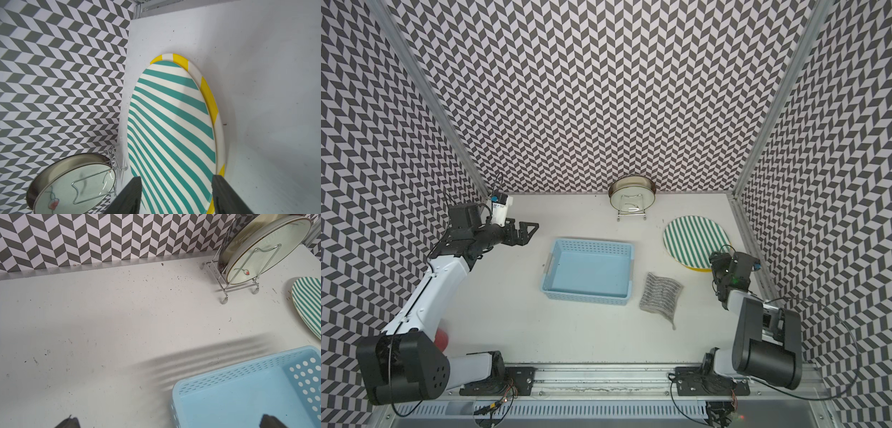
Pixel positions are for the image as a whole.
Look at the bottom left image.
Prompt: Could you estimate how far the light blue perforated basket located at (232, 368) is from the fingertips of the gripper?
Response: 22.6 centimeters.

